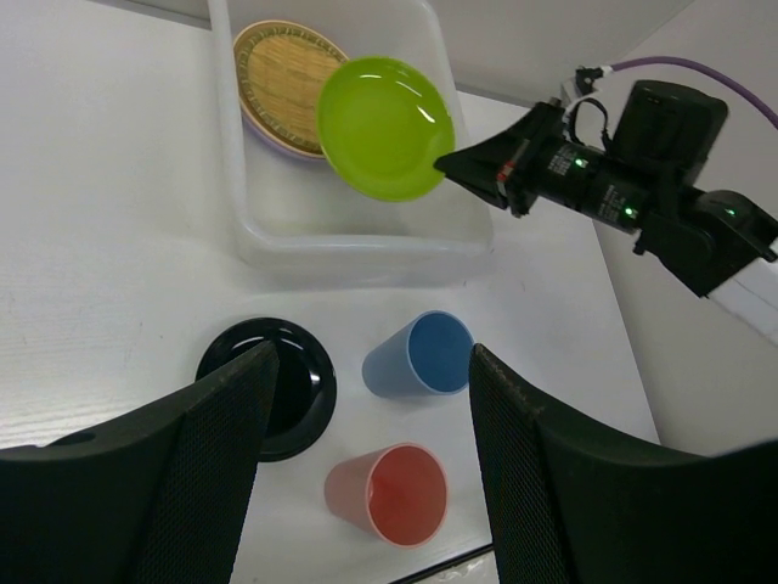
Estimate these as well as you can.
### In a NumPy image array indexed as img[row, col] with row 0 at the top, is the row index of the pink cup at (x=390, y=492) smaller than that of the blue cup at (x=422, y=359)?
no

### Trimming the image upward from its lower edge, which of the pink cup at (x=390, y=492) or the blue cup at (x=422, y=359) is the first to be trimmed off?
the pink cup

